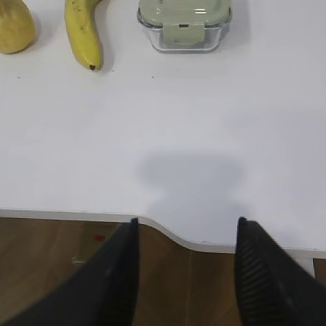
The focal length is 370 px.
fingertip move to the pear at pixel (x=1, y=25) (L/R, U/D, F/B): Left 20.2 centimetres; up 4.4 centimetres; forward 36.2 centimetres
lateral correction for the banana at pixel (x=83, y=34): Left
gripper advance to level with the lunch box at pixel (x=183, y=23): 33.3 centimetres
